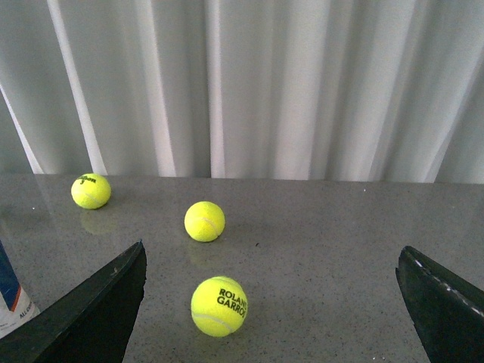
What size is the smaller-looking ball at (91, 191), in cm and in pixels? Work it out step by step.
Actual span ≈ 6.8 cm
Opposite edges: (91, 173), (91, 209)
Span in pixels = 209 - 173 = 36 px
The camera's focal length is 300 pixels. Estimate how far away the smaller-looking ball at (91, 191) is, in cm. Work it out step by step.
Depth = focal length × actual span / span in pixels = 300 × 6.8 / 36 = 56.7 cm
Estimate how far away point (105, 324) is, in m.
0.076
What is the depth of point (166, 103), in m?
0.615
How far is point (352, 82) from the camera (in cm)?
63.6
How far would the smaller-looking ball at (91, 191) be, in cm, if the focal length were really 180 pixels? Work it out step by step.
Depth = focal length × actual span / span in pixels = 180 × 6.8 / 36 = 34.0 cm
